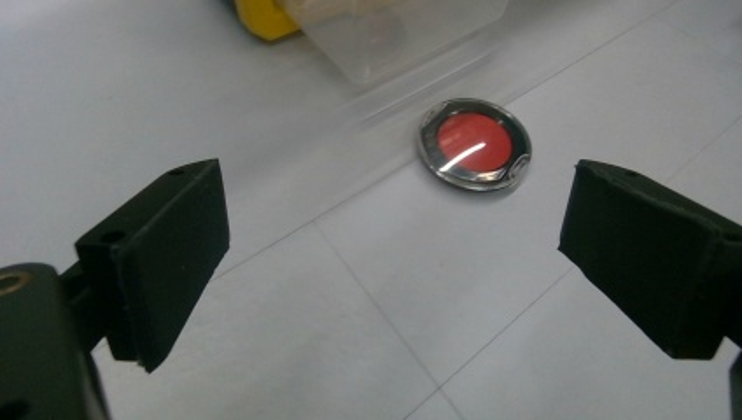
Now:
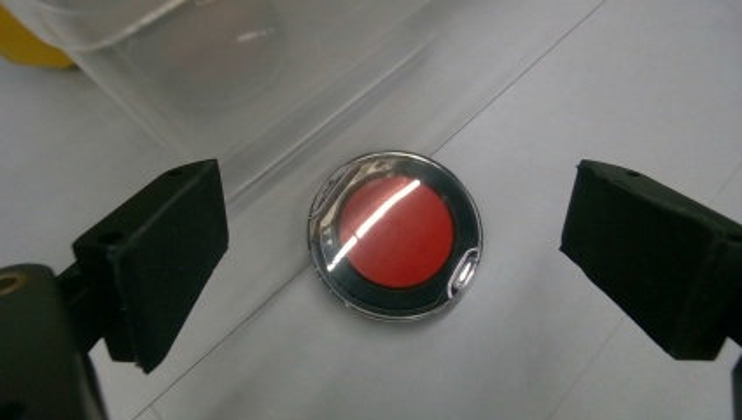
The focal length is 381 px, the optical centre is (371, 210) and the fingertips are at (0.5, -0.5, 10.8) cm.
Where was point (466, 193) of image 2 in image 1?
[521, 127]
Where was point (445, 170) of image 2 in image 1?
[509, 115]
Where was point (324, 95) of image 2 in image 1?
[427, 71]
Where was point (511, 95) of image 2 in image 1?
[551, 83]
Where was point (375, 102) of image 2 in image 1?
[460, 79]
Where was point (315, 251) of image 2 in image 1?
[421, 145]
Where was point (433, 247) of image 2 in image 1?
[498, 153]
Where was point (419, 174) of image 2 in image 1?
[491, 115]
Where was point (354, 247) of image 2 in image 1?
[447, 146]
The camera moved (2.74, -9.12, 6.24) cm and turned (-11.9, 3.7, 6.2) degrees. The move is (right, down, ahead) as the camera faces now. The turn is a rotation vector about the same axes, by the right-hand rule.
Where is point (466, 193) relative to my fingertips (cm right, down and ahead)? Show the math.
Match in image 1: (521, 127)
Lens distortion: small
Without the rotation = (521, 127) rotated by (11.9, -3.7, -6.2) degrees = (489, 26)
Disparity in y = 26 − 193 = -167 px
Pixels from centre = 26 − 210 = -184 px
Depth = (focal length × move down − pixels from centre × move ahead) / disparity = (381 × (-9.12) − (-184) × 6.24) / (-167) = (-3474.72 − (-1148.16)) / (-167) = -2326.56 / (-167) = 13.9 cm
Right of the camera = (x − centre x) × depth / focal length = (466 − 371) × 13.9 / 381 = 3.5 cm
Down from the camera = (y − centre y) × depth / focal length = (193 − 210) × 13.9 / 381 = -0.6 cm
From the fingertips = (right, down, depth) − fingertips = (3.5, -0.6, 13.9) − (0.5, -0.5, 10.8) = (3.0, -0.1, 3.1) cm
Would closing now pinch that exact spot? no
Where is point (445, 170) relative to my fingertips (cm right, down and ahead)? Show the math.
Match in image 1: (509, 115)
Lens distortion: small
Without the rotation = (509, 115) rotated by (11.9, -3.7, -6.2) degrees = (476, 14)
Disparity in y = 14 − 170 = -156 px
Pixels from centre = 14 − 210 = -196 px
Depth = (focal length × move down − pixels from centre × move ahead) / disparity = (381 × (-9.12) − (-196) × 6.24) / (-156) = (-3474.72 − (-1223.04)) / (-156) = -2251.68 / (-156) = 14.4 cm
Right of the camera = (x − centre x) × depth / focal length = (445 − 371) × 14.4 / 381 = 2.8 cm
Down from the camera = (y − centre y) × depth / focal length = (170 − 210) × 14.4 / 381 = -1.5 cm
From the fingertips = (right, down, depth) − fingertips = (2.8, -1.5, 14.4) − (0.5, -0.5, 10.8) = (2.3, -1.0, 3.6) cm
Would closing now pinch that exact spot? no
